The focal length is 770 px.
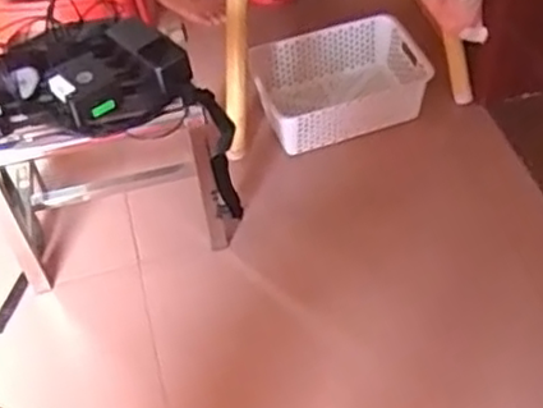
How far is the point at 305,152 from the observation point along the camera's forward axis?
1.434 m

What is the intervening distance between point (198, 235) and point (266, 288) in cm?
14.2

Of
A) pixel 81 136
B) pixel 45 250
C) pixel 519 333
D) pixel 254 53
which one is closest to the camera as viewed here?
pixel 81 136

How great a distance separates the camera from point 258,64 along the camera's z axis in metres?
1.505

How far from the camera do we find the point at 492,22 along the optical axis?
133.0cm

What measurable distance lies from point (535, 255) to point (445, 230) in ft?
0.521

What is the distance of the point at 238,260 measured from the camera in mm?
1315

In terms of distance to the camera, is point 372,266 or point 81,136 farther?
point 372,266

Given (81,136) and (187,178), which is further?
(187,178)

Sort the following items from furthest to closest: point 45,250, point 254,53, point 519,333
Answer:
point 254,53, point 45,250, point 519,333

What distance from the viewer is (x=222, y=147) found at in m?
1.116

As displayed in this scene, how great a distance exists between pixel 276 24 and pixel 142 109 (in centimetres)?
73.3

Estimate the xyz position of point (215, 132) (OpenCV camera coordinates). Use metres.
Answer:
(-0.081, -0.104, 1.135)

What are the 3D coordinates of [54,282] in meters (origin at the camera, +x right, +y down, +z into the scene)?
(-0.348, 0.125, 1.294)

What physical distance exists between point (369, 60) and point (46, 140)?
71.8cm

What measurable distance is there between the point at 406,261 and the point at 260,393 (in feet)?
1.069

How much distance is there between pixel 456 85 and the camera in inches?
57.03

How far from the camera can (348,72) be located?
1558mm

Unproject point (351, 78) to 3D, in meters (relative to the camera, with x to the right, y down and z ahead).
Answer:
(0.165, -0.257, 1.569)

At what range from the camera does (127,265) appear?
1299mm

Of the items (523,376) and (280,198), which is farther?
(280,198)

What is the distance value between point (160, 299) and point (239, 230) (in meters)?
0.176

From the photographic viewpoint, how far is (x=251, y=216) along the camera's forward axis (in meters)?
1.384
